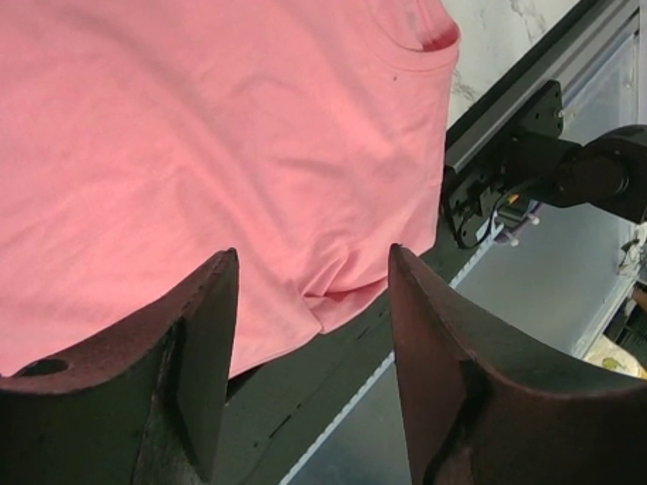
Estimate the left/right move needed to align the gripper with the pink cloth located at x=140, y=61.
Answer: 0.086 m left
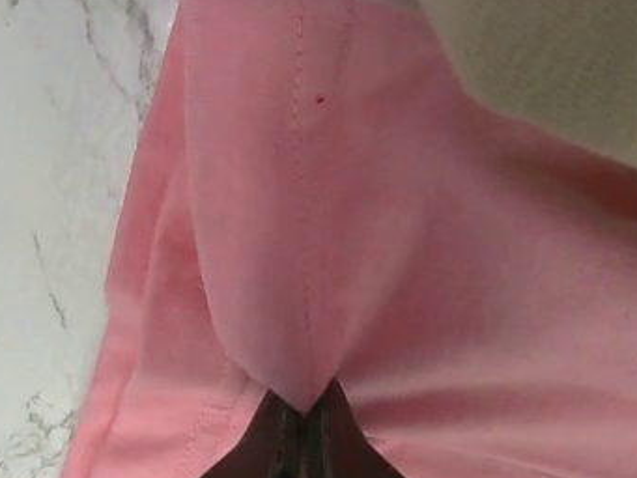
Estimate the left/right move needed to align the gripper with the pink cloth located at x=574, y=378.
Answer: 0.050 m right
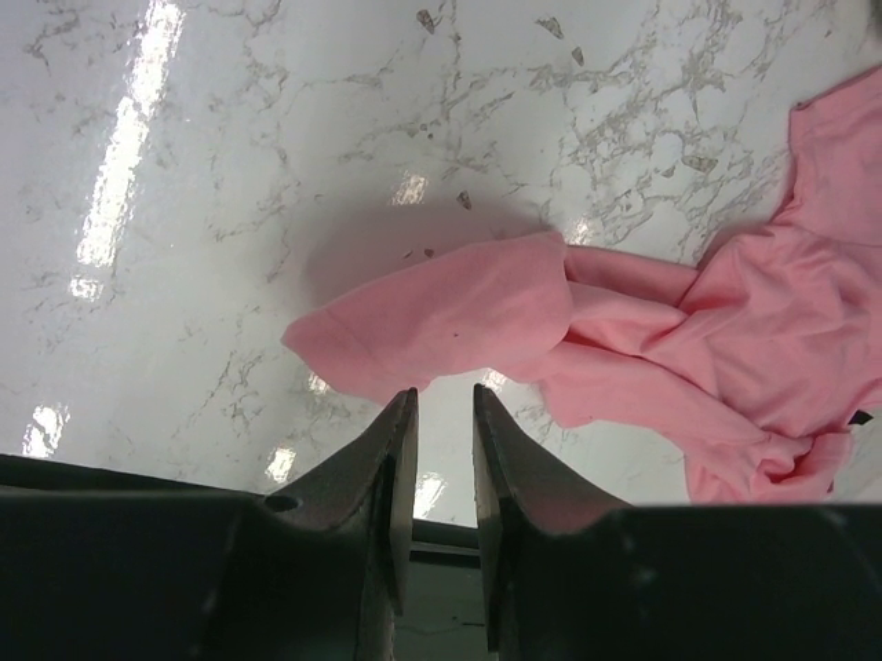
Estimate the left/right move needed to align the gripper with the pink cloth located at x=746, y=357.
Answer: 0.229 m right
